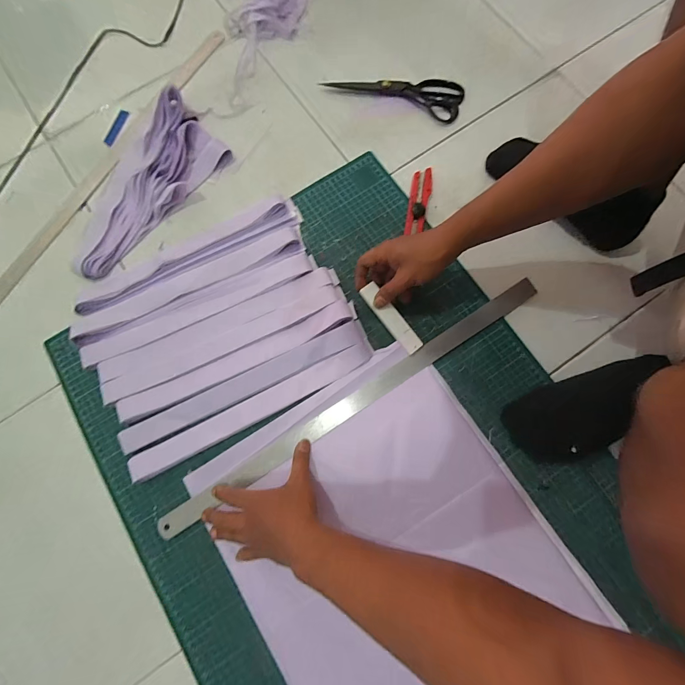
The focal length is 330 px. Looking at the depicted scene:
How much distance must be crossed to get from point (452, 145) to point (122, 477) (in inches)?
28.08

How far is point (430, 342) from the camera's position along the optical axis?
471 millimetres

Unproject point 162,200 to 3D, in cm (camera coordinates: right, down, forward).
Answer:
(-28.4, -22.5, 51.7)

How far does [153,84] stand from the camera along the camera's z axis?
0.57 meters

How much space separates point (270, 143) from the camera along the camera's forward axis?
55.8 centimetres

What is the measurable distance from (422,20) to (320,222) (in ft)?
1.57

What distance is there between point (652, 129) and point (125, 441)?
2.158ft

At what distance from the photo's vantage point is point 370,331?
1.591 ft

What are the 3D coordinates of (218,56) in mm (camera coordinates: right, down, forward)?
(-224, -517, 592)

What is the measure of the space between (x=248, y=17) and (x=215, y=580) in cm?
91.0

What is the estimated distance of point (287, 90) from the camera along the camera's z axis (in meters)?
0.58

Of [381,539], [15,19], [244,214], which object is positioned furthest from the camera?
[15,19]

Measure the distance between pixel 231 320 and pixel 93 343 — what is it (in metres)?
0.20

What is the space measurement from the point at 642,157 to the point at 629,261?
27.5cm

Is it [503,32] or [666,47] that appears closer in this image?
[666,47]

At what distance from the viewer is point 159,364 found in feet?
1.54

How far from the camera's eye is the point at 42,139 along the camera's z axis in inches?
21.93

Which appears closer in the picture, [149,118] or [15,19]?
[149,118]

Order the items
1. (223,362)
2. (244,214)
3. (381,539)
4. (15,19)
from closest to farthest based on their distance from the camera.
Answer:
1. (381,539)
2. (223,362)
3. (244,214)
4. (15,19)

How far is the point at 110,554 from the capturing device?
48.3 cm

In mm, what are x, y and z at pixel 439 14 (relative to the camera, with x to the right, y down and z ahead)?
(184, -624, 621)

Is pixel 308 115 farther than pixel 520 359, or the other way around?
pixel 308 115

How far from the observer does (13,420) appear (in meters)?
0.47
